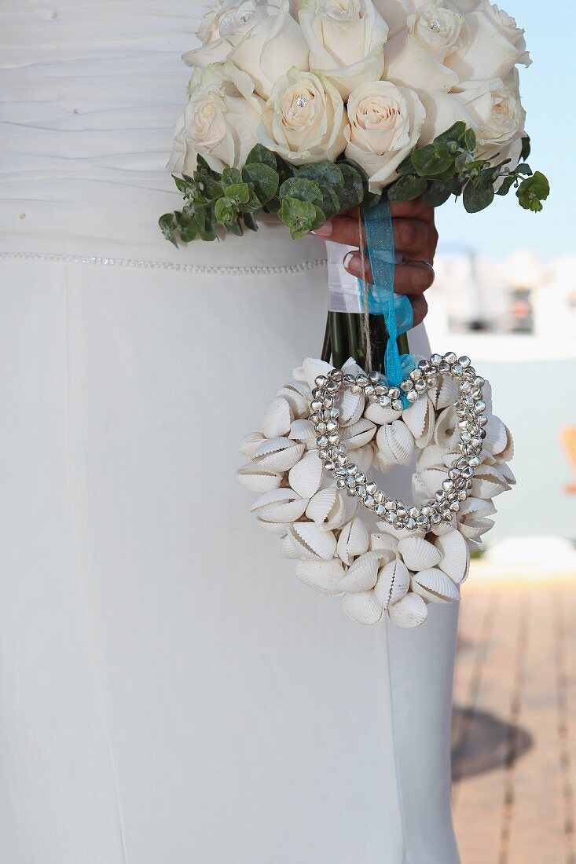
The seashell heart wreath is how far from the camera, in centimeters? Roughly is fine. 94 cm
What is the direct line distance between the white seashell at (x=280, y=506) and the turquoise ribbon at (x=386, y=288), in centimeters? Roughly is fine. 15 cm
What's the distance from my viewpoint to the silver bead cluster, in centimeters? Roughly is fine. 94 cm
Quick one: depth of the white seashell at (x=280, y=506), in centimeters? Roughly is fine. 94 cm
